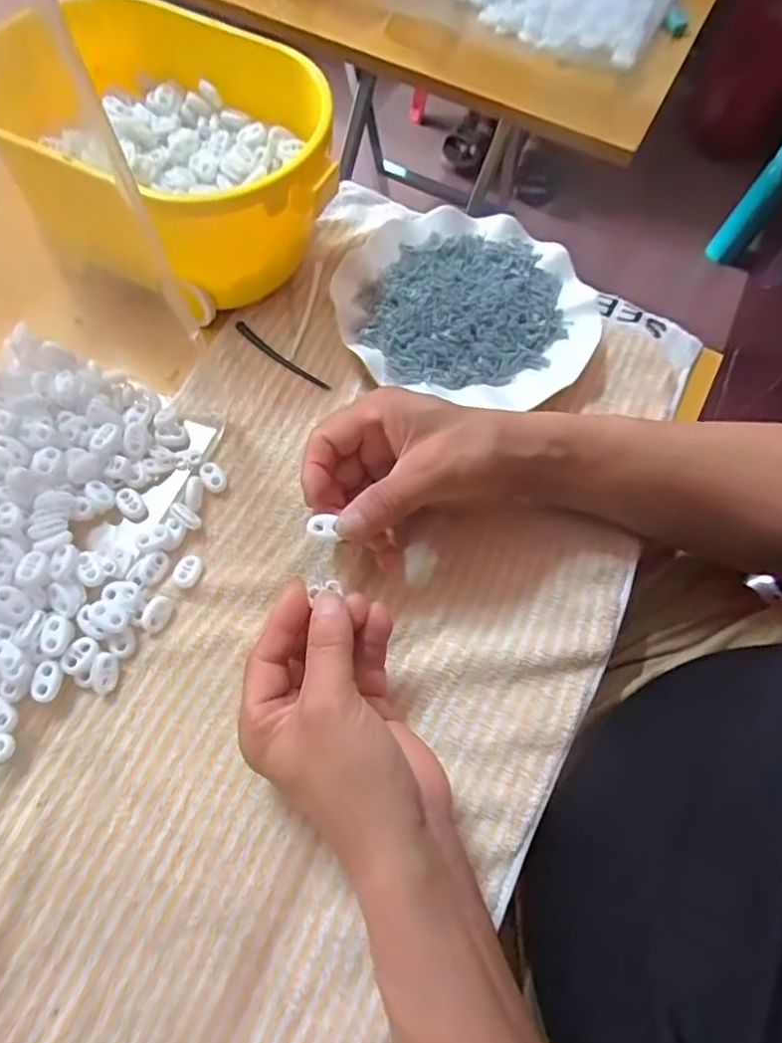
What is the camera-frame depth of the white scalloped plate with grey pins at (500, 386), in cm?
41.7
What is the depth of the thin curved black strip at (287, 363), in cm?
40.5
